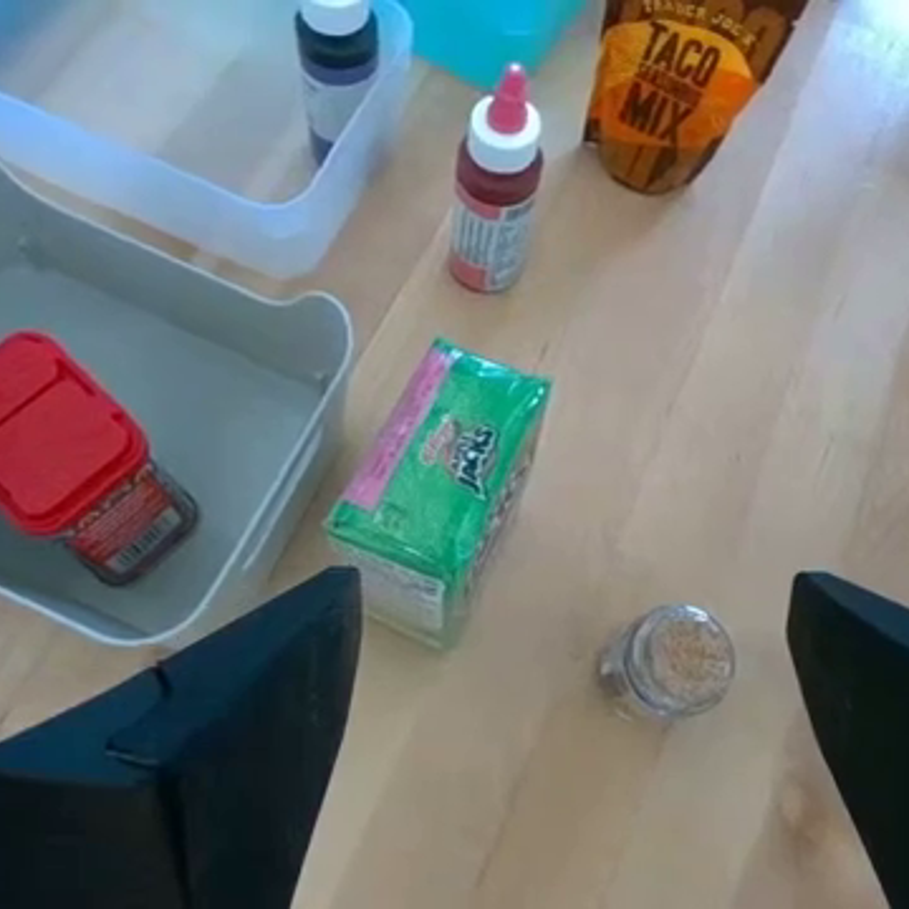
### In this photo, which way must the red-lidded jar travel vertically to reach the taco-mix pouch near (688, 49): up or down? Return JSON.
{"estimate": "up"}

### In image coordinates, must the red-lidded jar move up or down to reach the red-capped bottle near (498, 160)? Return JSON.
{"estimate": "up"}

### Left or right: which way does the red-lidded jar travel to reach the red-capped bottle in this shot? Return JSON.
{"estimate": "right"}

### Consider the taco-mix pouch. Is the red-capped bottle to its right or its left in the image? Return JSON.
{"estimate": "left"}

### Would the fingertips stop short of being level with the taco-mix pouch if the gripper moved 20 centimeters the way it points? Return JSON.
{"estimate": true}

